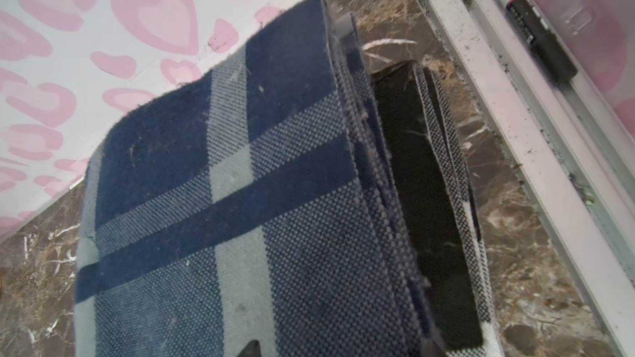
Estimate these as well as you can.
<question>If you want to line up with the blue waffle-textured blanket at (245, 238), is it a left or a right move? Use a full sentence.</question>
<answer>The blue waffle-textured blanket is positioned to the gripper's left.</answer>
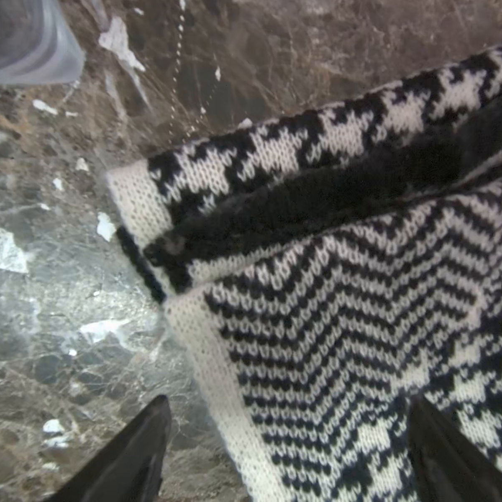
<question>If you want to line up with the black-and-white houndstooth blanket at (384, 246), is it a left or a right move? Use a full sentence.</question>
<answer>The black-and-white houndstooth blanket is positioned to the gripper's right.</answer>
